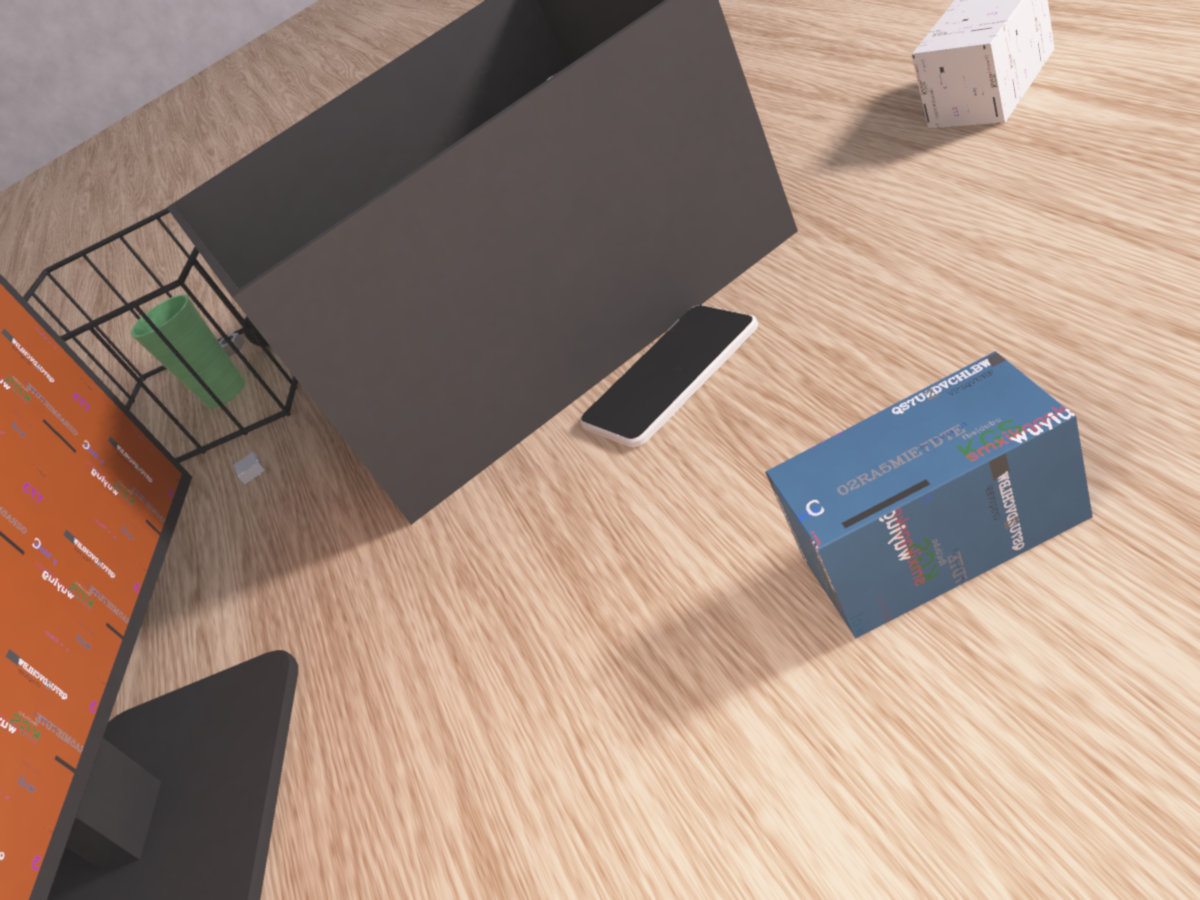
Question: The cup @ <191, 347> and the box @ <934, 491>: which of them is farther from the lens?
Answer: The cup.

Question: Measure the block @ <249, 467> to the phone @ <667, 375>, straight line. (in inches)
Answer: 16.3 inches.

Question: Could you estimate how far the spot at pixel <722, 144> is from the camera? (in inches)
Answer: 29.9 inches.

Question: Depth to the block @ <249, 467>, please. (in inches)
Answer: 35.7 inches.

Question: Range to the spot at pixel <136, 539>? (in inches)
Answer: 27.8 inches.

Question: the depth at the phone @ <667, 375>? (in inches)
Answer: 29.3 inches.

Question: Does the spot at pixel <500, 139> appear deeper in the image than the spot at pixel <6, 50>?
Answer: No.

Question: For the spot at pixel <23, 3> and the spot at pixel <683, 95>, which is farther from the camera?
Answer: The spot at pixel <23, 3>.

